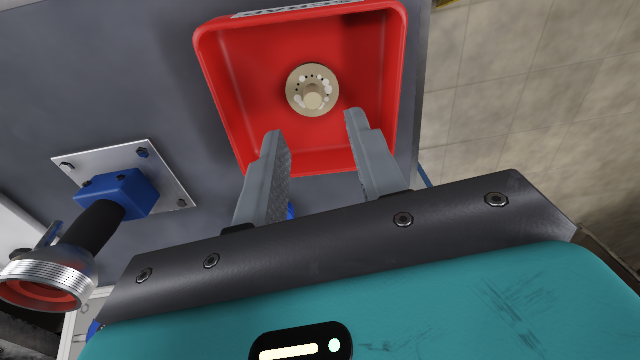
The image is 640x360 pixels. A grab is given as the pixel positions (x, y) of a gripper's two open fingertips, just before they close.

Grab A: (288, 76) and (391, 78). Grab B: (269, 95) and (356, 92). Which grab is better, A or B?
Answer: B

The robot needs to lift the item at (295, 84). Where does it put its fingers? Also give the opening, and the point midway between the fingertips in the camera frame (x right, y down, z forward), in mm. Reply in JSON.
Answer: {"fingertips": [[274, 94], [352, 88]], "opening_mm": 62, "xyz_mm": [-5, -71, 201]}

